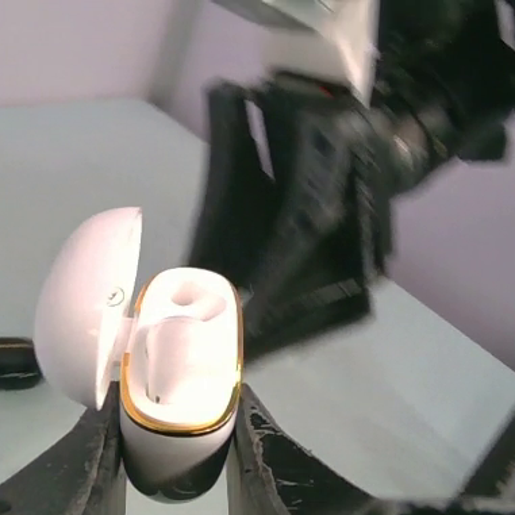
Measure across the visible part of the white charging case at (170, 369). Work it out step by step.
True span ≈ 4.7 cm
Endpoints: (64, 246), (228, 436)
Apparent span = √((228 - 64)² + (436 - 246)²) = 251 px
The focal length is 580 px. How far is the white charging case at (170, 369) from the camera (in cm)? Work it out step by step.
Distance from the camera = focal length · true span / apparent span = 580 · 4.7 / 251 = 10.9 cm
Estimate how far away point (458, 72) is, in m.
0.270
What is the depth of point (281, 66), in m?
0.245
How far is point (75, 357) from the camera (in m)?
0.097
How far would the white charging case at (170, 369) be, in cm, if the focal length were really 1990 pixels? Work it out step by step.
Distance from the camera = focal length · true span / apparent span = 1990 · 4.7 / 251 = 37.3 cm
